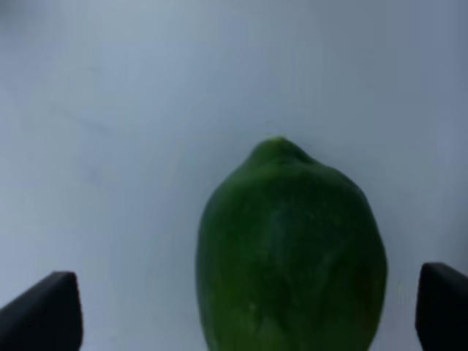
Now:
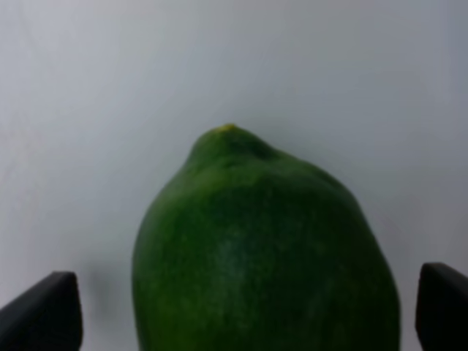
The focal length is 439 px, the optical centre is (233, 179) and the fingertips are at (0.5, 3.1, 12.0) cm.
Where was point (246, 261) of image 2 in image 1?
[287, 222]
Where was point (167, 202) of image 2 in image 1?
[234, 183]
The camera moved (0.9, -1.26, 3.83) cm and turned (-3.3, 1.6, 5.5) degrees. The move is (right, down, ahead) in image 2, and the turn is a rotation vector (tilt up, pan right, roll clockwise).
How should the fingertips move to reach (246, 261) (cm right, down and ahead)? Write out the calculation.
Match in image 1: (287, 222)
Lens distortion: small
Without the rotation = (287, 222) rotated by (3.3, -1.6, -5.5) degrees = (277, 192)
Disparity in y = 192 - 261 = -69 px
Pixels from centre = 192 - 179 = 13 px
Depth = (focal length * move down - pixels from centre * move ahead) / disparity = (439 * (-1.26) - 13 * 3.83) / (-69) = (-553.14 - 49.79) / (-69) = -602.93 / (-69) = 8.7 cm
Right of the camera = (x - centre x) * depth / focal length = (246 - 233) * 8.7 / 439 = 0.3 cm
Down from the camera = (y - centre y) * depth / focal length = (261 - 179) * 8.7 / 439 = 1.6 cm
Offset = (right, down, depth) - fingertips = (0.3, 1.6, 8.7) - (0.5, 3.1, 12.0) = (-0.2, -1.5, -3.3) cm
If I closed now, would that point be between the fingertips? no
